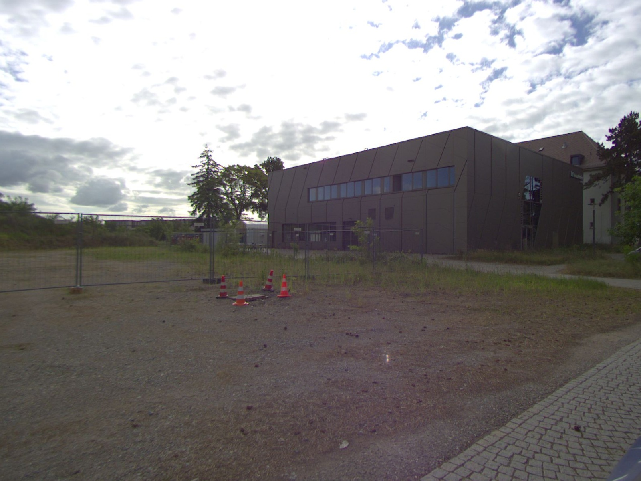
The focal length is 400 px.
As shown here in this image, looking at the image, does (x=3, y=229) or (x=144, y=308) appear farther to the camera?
(x=3, y=229)

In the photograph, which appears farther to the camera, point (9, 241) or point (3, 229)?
point (3, 229)

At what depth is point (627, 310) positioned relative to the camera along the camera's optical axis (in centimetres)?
823

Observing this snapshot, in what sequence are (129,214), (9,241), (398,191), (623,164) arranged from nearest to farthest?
(129,214), (398,191), (9,241), (623,164)

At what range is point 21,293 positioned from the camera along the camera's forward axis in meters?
10.1

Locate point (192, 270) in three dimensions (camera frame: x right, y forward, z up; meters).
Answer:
(-5.36, 17.00, -1.23)

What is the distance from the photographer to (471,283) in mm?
12831

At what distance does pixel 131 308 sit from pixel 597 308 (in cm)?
987

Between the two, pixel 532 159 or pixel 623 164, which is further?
pixel 623 164

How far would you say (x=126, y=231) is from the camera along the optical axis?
6962cm

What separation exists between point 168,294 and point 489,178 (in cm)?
3012

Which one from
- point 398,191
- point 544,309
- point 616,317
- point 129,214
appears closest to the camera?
point 616,317

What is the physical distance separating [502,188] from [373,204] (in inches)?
461

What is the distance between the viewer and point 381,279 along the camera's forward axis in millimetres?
14021

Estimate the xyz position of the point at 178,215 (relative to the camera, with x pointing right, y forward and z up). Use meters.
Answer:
(-4.23, 12.01, 0.71)

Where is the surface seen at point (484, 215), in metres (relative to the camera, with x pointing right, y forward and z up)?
(13.76, 32.67, 2.01)

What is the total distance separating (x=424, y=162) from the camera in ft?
112

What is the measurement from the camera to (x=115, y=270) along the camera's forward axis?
54.5 feet

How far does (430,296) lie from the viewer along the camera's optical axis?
10.0m

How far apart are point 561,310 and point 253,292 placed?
713 centimetres

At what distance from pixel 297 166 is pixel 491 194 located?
24.0 m

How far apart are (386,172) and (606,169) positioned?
1426 inches

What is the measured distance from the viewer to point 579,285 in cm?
1259
